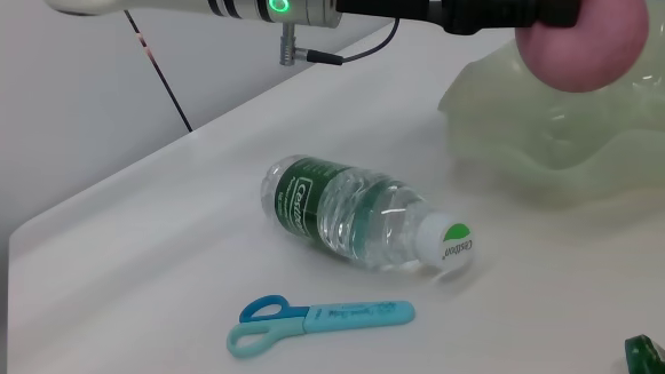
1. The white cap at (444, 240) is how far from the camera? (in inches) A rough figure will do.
15
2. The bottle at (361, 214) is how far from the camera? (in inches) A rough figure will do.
17
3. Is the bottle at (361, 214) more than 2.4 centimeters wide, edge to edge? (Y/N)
Y
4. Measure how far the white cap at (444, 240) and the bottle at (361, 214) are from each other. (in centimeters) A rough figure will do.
6
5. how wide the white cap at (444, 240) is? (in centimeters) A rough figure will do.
3
